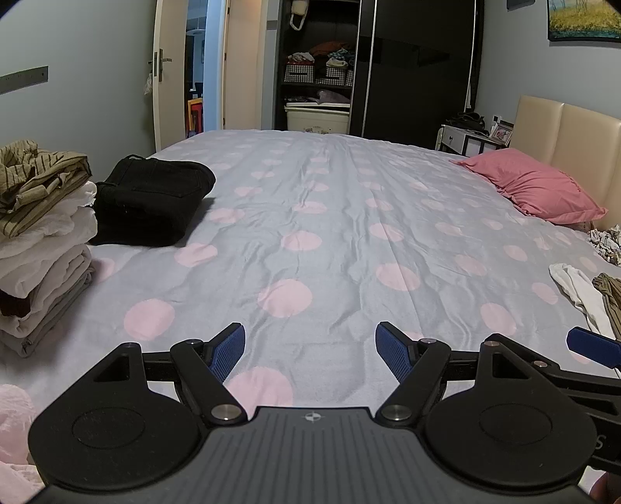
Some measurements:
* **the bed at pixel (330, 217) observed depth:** 60 cm
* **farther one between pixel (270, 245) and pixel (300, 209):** pixel (300, 209)
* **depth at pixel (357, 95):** 216 cm
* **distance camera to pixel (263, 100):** 222 cm
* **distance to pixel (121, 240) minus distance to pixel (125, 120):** -112 cm
